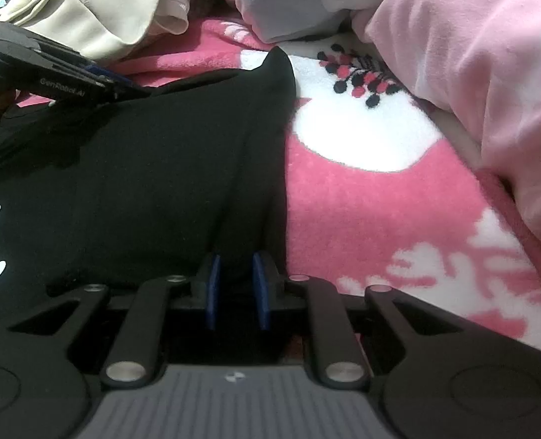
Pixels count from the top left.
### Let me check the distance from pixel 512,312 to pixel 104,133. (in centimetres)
My estimate is 22.6 centimetres.

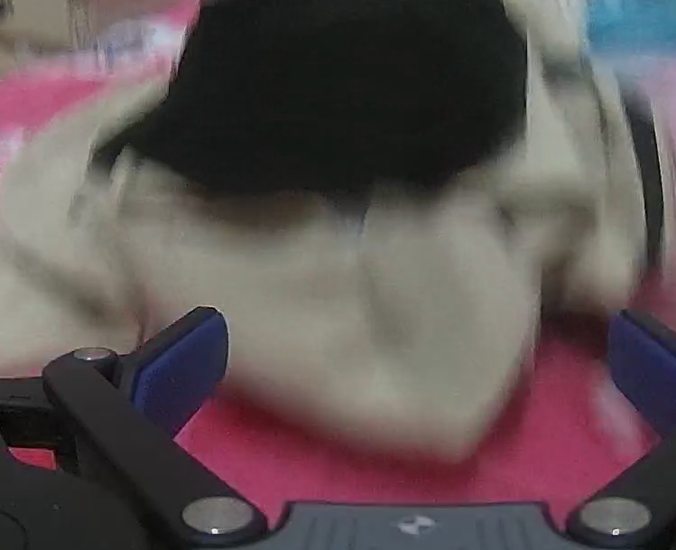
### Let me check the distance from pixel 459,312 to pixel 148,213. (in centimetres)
My estimate is 15.5 centimetres.

